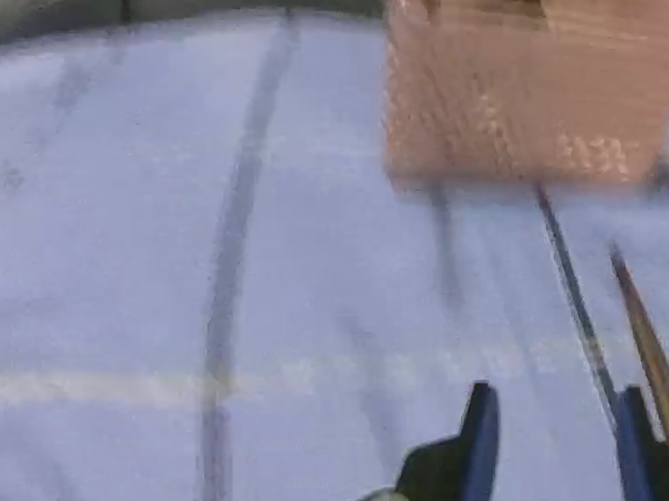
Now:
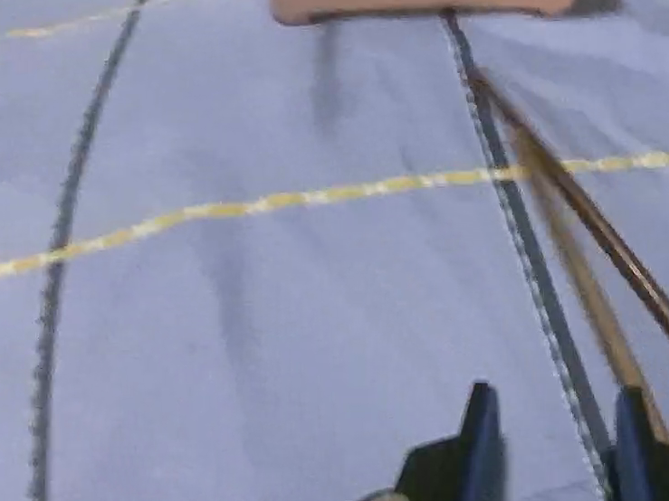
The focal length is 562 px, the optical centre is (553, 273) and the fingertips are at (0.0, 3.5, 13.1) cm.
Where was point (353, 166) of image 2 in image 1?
[470, 334]
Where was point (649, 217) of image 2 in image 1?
out of view
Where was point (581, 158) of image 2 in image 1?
[650, 329]
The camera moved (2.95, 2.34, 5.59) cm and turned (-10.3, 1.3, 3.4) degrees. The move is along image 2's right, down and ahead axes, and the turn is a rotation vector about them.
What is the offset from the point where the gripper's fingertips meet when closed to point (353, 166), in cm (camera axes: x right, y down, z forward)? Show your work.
In image 1: (470, 334)
Lens distortion: too large to triangulate
Estimated depth ≈ 18.1 cm
Right of the camera ≈ -6.8 cm
Down from the camera ≈ -3.6 cm
Offset = (right, down, depth) - fingertips = (-6.8, -3.6, 18.1) - (0.0, 3.5, 13.1) = (-6.8, -7.1, 5.0) cm
Between the fingers? no
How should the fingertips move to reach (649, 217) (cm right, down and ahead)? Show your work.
In image 1: out of view, so can't triangulate
Estimated depth ≈ 20.1 cm
Right of the camera = (x - centre x) * depth / focal length = (649 - 553) * 20.1 / 562 = 3.4 cm
Down from the camera = (y - centre y) * depth / focal length = (217 - 273) * 20.1 / 562 = -2.0 cm
Offset = (right, down, depth) - fingertips = (3.4, -2.0, 20.1) - (0.0, 3.5, 13.1) = (3.4, -5.5, 7.0) cm
Between the fingers? no
